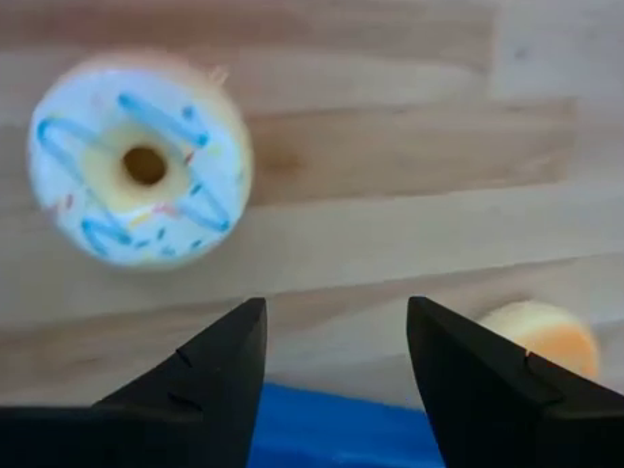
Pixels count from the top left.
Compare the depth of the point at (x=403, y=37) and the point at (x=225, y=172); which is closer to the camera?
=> point at (x=225, y=172)
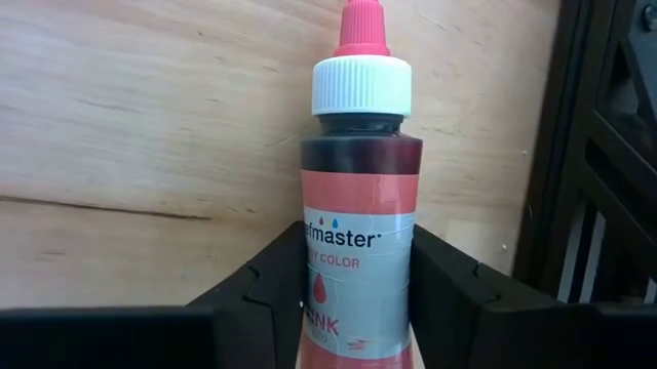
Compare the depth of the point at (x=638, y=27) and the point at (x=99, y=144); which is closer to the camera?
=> point at (x=99, y=144)
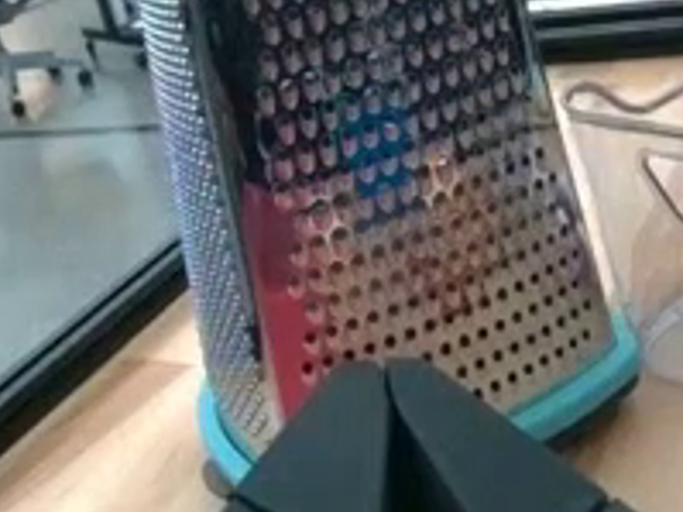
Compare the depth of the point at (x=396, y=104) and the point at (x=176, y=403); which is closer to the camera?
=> point at (x=396, y=104)
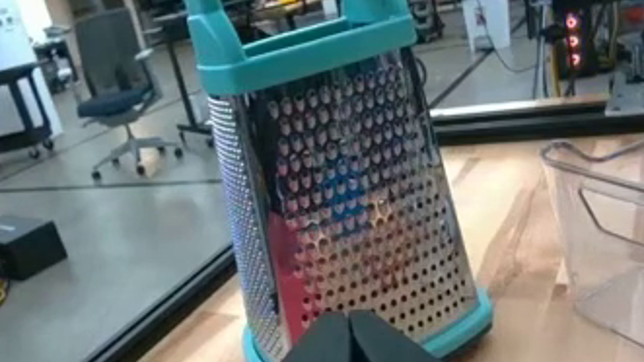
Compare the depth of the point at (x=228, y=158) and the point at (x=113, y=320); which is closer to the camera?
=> point at (x=228, y=158)
